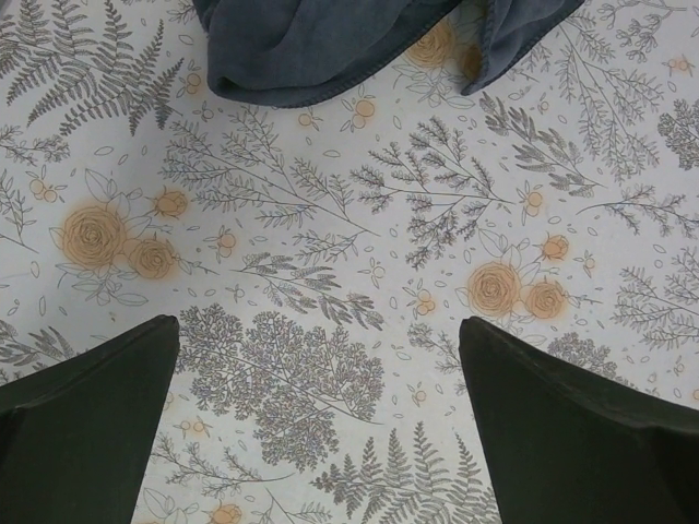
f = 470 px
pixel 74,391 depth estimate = 8.7 centimetres
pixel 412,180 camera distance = 33.3 centimetres
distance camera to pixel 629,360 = 36.2 centimetres
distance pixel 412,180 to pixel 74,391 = 27.7 centimetres
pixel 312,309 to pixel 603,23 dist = 29.6 centimetres
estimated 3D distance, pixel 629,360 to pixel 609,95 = 19.8 centimetres
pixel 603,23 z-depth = 35.0 centimetres
